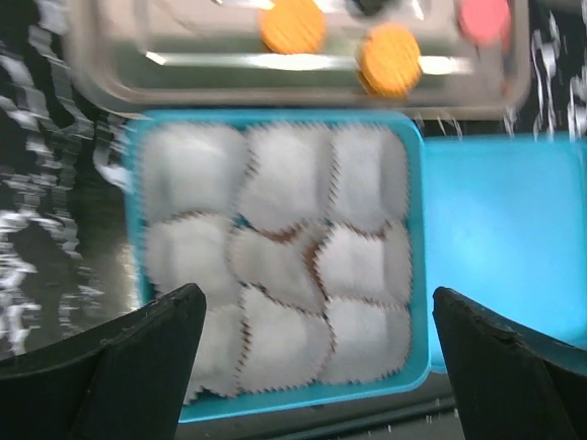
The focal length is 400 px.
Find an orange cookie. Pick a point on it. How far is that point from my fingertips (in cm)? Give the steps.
Where the fingertips would meet: at (320, 298), depth ≈ 14.9 cm
Orange cookie: at (294, 24), depth ≈ 28.2 cm
Ahead = object depth - fingertip depth = 28.2 - 14.9 = 13.3 cm
Right of the fingertips ≈ -2.1 cm
Down from the fingertips ≈ -17.9 cm
Total distance = √(ahead² + right² + down²) = √(13.3² + (-2.1)² + (-17.9)²) = 22.4 cm
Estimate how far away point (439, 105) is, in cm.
32.0
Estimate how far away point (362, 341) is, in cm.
28.6
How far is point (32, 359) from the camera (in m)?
0.077
